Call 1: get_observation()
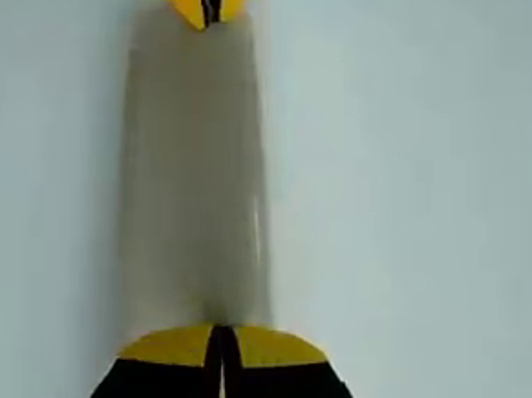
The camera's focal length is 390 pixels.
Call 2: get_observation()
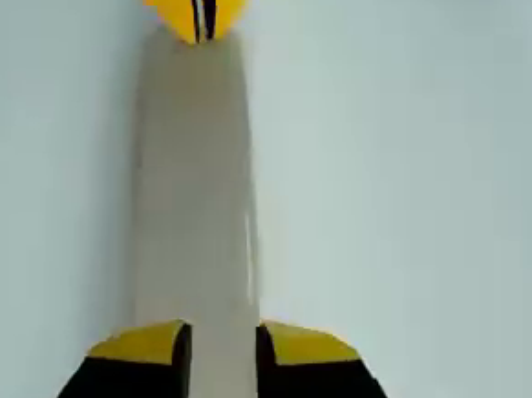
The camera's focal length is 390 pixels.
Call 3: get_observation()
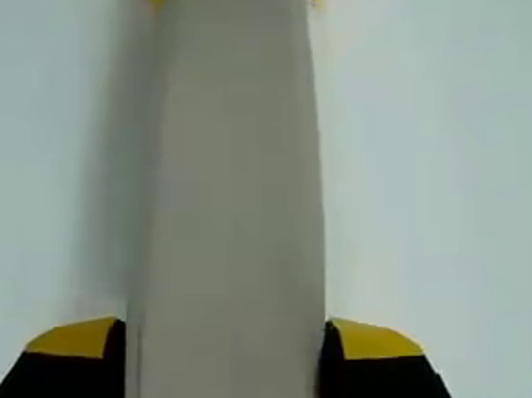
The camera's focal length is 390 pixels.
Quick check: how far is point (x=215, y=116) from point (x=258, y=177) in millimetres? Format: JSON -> {"result_mm": 22}
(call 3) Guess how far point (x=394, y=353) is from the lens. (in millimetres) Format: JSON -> {"result_mm": 87}
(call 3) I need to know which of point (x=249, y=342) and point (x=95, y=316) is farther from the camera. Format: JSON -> {"result": "point (x=95, y=316)"}
